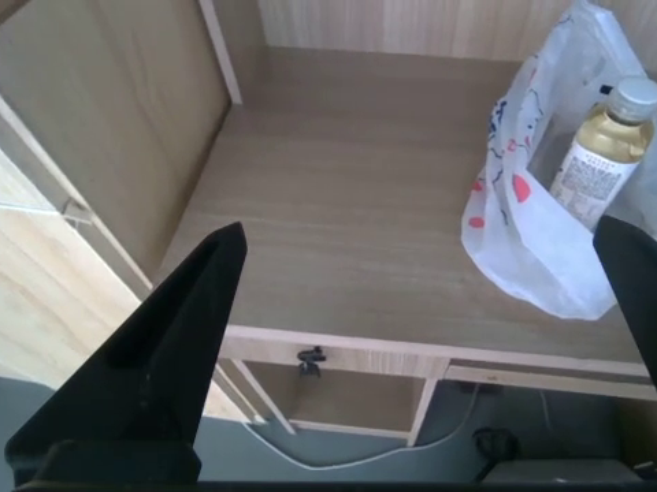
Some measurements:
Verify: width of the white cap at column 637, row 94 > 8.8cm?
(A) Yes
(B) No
(B)
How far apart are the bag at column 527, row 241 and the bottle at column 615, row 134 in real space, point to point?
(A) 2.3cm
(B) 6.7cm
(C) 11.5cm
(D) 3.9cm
(C)
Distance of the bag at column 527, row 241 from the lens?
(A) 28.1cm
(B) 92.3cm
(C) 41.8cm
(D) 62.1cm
(C)
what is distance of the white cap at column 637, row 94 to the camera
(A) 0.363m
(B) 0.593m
(A)
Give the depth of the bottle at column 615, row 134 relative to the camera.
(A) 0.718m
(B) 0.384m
(B)
